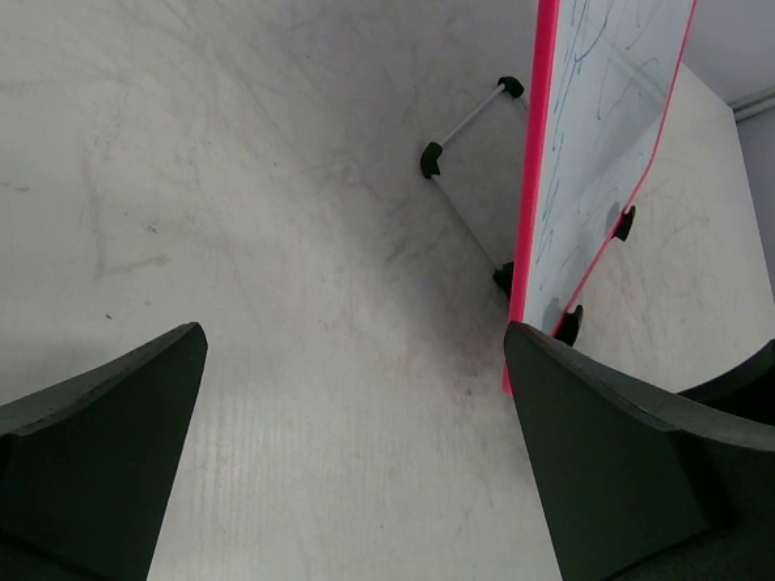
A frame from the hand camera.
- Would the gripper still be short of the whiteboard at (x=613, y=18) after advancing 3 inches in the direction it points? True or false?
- true
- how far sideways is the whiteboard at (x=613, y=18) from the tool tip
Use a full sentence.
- Compared with the fingertips, the whiteboard at (x=613, y=18) sits off to the side by 11.9 centimetres right.
